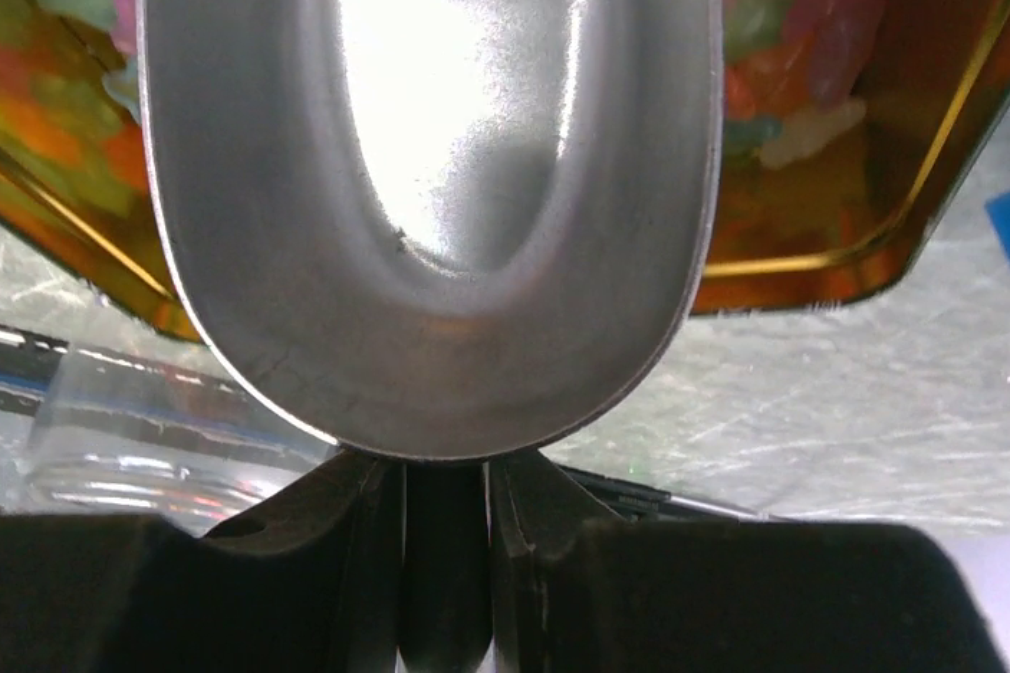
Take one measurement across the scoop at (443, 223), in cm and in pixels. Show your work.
Physical size ≈ 8.4 cm
Edge pixels: (158, 223), (710, 223)
Size in pixels = 710 − 158 = 552 px
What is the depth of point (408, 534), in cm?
10.3
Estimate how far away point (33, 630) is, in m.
0.030
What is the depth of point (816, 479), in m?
0.381
